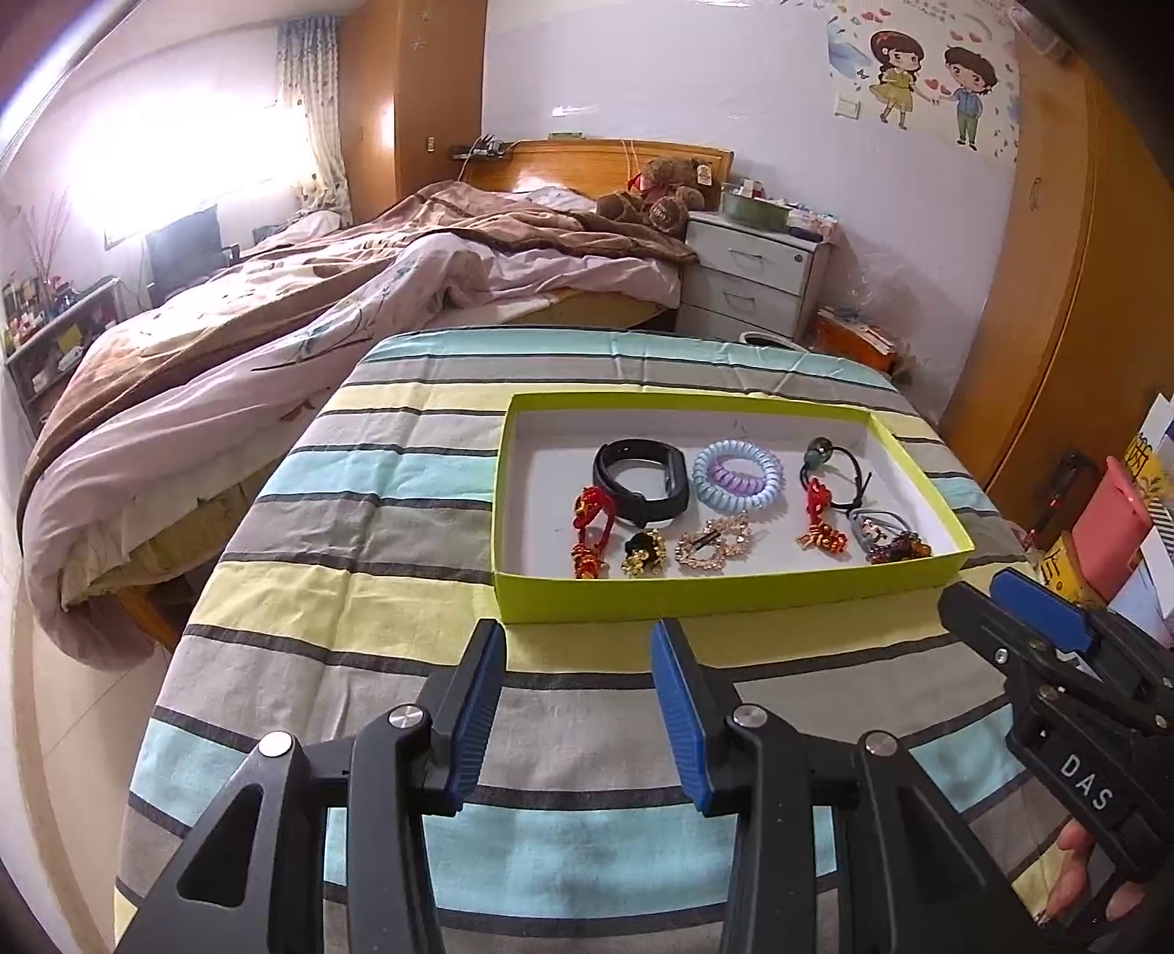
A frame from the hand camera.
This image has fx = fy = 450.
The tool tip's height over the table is 0.06 metres.
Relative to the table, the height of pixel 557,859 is 0.00 metres.
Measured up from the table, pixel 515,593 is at 0.02 metres.
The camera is 0.17 metres above the table.
